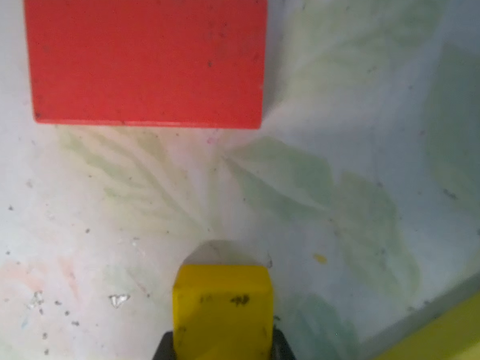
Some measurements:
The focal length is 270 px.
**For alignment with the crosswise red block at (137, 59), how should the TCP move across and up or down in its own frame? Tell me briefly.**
It's 0.019m left and 0.083m up in the gripper's frame.

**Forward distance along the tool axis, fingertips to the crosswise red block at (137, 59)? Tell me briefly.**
0.011m forward.

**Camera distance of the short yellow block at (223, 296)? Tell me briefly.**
About 0.077m from the camera.

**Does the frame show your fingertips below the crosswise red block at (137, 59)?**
Yes.

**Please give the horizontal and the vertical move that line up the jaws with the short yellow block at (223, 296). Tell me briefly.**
Shift 0.003m right and 0.027m up.

